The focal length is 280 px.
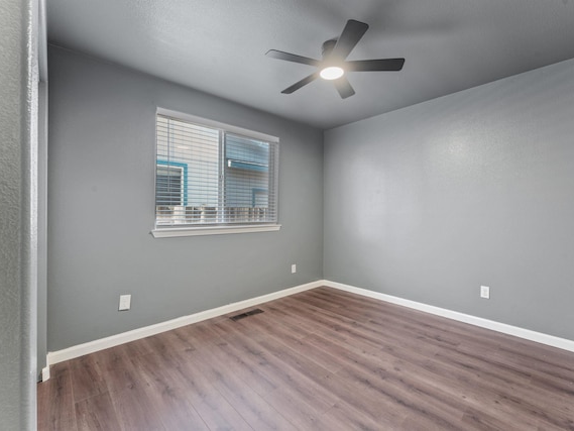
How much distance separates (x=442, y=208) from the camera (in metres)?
3.04

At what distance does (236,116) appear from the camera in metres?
3.31

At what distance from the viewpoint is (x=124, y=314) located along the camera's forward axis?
2.56 meters

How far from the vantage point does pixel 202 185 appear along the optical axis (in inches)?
121

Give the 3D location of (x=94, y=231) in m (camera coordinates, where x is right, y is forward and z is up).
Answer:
(-1.57, 2.41, -0.13)

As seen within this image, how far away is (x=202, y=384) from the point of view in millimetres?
1944

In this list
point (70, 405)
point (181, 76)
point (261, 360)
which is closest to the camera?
point (70, 405)

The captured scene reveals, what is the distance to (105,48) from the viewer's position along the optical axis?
2266 millimetres

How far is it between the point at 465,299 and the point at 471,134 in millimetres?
1693

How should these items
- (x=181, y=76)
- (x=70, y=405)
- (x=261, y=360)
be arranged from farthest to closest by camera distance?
(x=181, y=76) → (x=261, y=360) → (x=70, y=405)

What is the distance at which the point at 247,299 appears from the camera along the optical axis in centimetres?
342

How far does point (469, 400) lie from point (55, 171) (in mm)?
3266

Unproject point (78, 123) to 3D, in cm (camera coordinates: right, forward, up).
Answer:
(-164, 233, 72)

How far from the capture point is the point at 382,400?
1729 millimetres

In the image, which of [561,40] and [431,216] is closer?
[561,40]

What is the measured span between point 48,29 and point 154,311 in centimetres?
232

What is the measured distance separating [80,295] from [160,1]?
7.23 feet

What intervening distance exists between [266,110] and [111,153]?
1.80 meters

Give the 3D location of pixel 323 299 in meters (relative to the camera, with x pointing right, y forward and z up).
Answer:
(0.48, 3.67, -1.09)

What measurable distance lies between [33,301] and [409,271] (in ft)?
11.1

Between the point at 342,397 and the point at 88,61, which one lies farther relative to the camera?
the point at 88,61

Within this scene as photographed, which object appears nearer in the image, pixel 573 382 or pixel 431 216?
pixel 573 382

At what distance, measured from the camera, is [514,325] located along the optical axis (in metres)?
2.53
